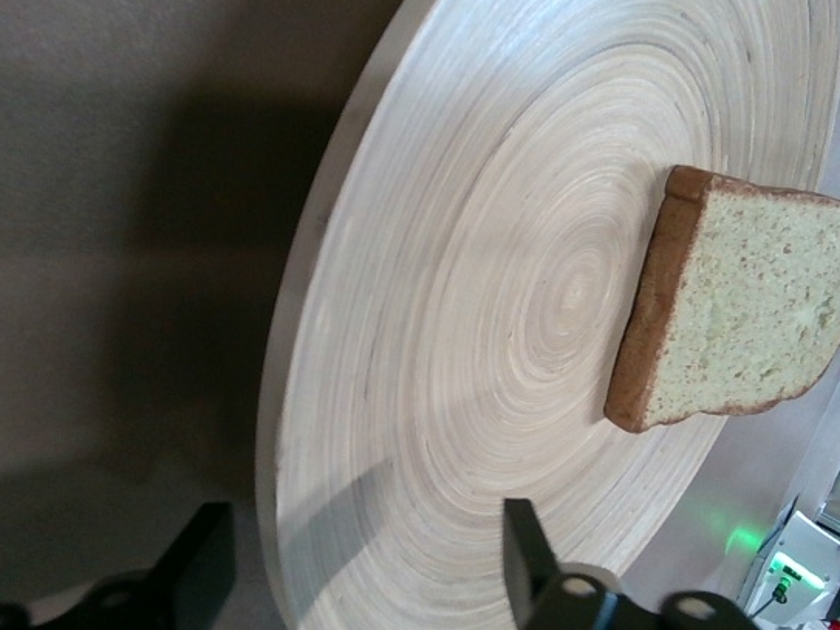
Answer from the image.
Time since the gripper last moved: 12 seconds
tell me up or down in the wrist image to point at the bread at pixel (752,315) up
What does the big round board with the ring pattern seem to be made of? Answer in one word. Wood
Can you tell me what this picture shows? A slice of bread rests on a large, pale round board with a ringed pattern, with black gripper fingers at the bottom edge of the view.
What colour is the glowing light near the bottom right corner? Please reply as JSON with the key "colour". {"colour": "green"}
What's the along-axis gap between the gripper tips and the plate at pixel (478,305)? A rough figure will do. 1 inch
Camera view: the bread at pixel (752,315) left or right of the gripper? right
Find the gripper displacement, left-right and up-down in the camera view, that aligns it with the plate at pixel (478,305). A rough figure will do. 1 inch right, then 2 inches up
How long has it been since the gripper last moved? It has been 12 seconds since the gripper last moved.
